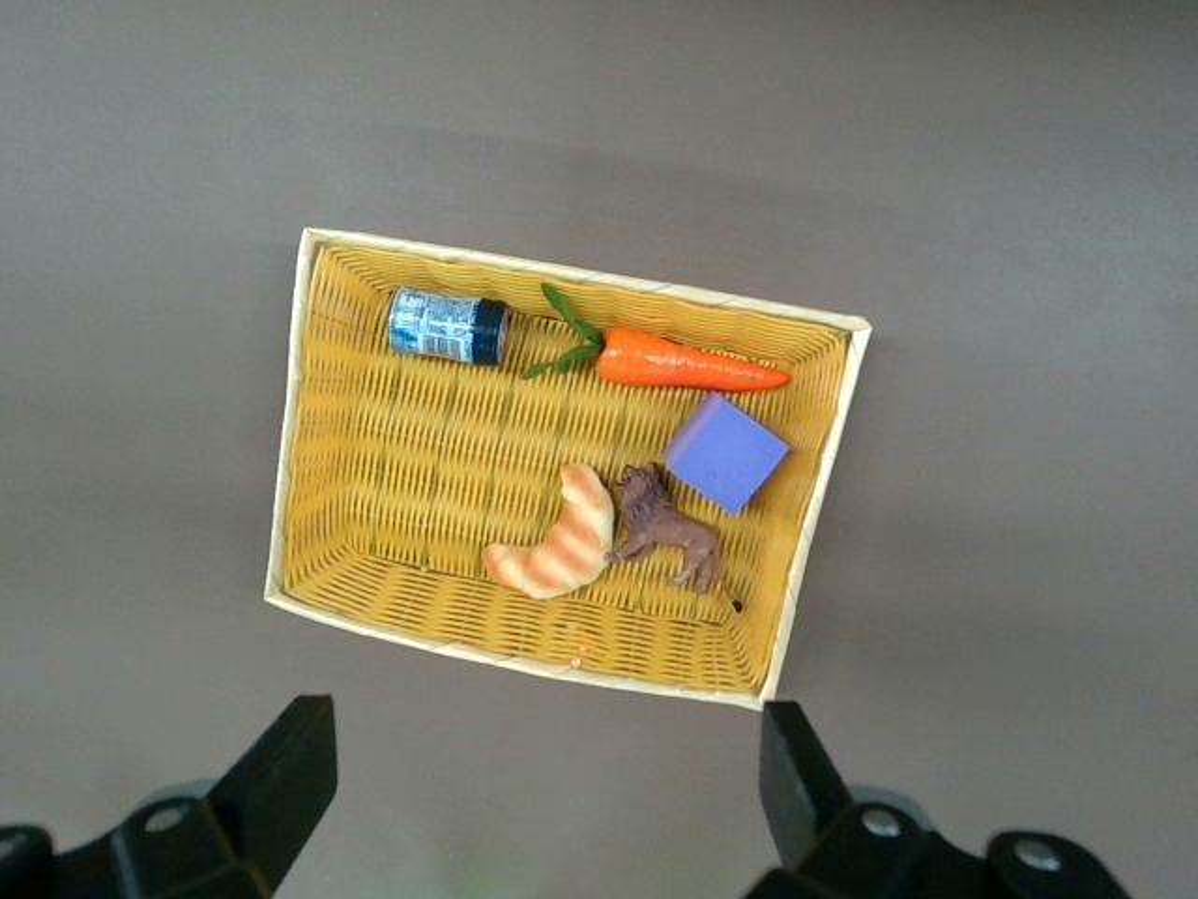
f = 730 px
the yellow basket width (real) (inches): 15.0
the yellow basket depth estimate (inches): 21.2
